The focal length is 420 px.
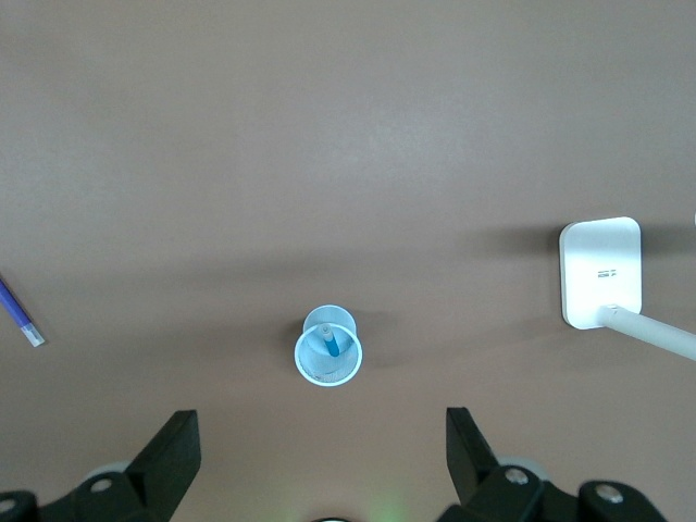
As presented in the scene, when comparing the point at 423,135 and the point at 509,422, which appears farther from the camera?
the point at 509,422

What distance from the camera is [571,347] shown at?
673mm

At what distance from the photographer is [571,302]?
0.64 meters

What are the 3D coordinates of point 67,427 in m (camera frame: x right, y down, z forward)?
(-0.455, 0.266, 0.671)

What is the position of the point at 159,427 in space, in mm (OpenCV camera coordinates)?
(-309, 267, 675)

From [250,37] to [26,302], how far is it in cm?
52.0

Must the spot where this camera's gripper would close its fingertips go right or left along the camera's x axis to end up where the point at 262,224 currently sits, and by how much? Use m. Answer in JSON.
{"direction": "left", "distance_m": 0.120}

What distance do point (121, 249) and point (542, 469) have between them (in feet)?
2.52

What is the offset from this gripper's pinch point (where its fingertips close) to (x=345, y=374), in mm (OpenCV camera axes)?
(3, 95, 417)

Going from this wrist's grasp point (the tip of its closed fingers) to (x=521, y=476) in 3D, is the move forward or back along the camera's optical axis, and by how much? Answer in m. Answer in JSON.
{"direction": "back", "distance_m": 0.062}

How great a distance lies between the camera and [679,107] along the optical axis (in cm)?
61.5

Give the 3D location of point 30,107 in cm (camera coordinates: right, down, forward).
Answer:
(-45.3, -22.1, 59.1)

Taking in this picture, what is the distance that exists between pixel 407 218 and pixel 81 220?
48.4cm

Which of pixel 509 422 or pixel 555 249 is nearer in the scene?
pixel 555 249

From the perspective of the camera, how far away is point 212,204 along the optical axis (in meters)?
0.62

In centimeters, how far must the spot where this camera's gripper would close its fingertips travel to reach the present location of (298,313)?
49.2

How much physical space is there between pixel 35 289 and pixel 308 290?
414 mm

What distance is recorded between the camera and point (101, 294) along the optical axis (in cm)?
63.7

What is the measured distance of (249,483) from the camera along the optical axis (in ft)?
2.28

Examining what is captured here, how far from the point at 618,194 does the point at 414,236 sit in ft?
1.04

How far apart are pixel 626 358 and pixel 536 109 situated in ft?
1.39

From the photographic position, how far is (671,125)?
0.62m

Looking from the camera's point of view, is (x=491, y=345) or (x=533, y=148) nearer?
(x=533, y=148)

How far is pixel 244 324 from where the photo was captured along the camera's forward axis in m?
0.65

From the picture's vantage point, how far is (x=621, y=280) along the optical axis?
639mm
